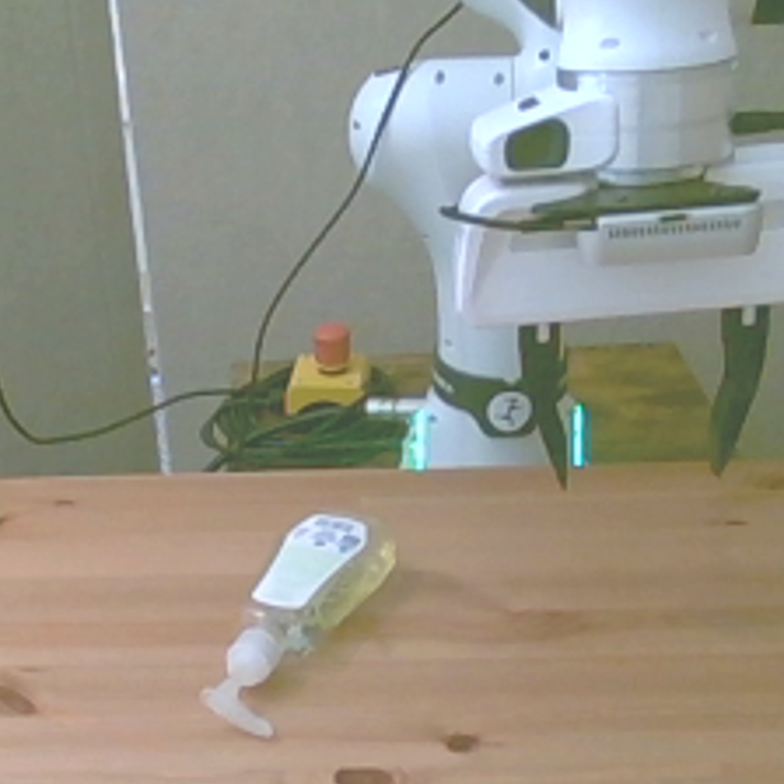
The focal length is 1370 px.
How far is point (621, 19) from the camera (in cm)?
63.3
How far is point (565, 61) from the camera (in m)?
0.665
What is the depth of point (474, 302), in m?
0.714
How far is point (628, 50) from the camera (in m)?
0.637
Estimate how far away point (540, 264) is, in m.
0.705
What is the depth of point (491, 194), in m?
0.682
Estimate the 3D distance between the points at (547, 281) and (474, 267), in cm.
4.0
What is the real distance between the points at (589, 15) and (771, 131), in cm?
11.5
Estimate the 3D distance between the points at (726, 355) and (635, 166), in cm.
12.6
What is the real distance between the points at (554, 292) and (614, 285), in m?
0.030
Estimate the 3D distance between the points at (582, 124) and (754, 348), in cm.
16.0
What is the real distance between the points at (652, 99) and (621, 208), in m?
0.057
